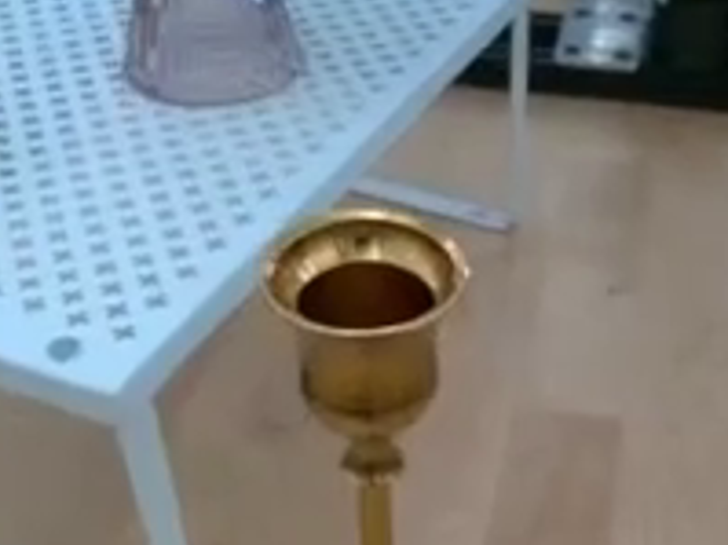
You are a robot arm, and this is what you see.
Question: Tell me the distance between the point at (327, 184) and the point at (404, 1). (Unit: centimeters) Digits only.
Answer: 14.2

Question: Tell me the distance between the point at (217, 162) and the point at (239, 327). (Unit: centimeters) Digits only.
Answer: 15.8

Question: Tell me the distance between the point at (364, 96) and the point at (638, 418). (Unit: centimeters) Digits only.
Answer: 17.9

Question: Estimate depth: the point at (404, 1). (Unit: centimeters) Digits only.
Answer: 52.1

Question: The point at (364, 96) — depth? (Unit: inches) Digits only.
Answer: 18.0

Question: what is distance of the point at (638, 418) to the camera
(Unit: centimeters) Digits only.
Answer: 50.1

